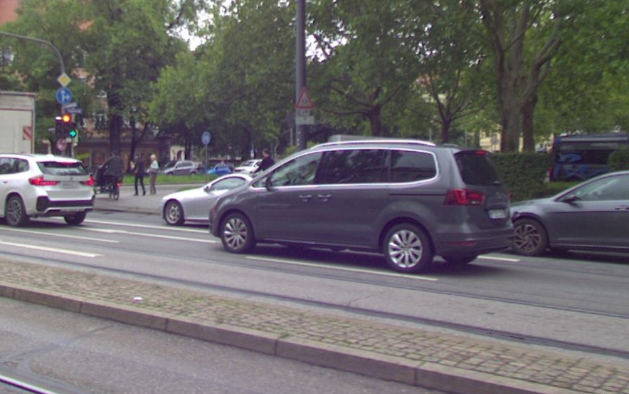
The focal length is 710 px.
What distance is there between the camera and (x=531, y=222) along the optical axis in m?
12.3

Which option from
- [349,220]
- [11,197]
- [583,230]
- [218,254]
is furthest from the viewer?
[11,197]

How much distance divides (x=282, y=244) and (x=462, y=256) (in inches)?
109

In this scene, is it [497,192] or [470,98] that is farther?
[470,98]

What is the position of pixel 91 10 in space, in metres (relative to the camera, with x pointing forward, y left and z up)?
(65.17, 21.44, 17.42)

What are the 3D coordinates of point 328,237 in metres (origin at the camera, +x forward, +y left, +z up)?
(10.15, -0.16, -0.54)

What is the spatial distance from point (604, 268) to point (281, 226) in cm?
459

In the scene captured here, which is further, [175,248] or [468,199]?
[175,248]

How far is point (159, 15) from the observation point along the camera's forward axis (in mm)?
55599

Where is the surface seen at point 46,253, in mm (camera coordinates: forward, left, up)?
(10745, 4199, -875)

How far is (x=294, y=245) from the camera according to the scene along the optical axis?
10.7m

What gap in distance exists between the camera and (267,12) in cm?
3112

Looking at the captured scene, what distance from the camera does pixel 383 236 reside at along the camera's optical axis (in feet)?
32.1

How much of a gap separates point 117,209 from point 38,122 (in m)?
3.69

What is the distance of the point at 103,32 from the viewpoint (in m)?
56.1

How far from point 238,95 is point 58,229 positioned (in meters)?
23.0

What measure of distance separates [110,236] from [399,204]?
254 inches

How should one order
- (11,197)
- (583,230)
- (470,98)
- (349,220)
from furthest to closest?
(470,98), (11,197), (583,230), (349,220)

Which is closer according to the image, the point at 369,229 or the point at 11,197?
the point at 369,229

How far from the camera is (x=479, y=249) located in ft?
30.4

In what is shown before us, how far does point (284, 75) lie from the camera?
100ft

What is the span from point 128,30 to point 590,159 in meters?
34.6

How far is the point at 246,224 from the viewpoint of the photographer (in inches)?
432
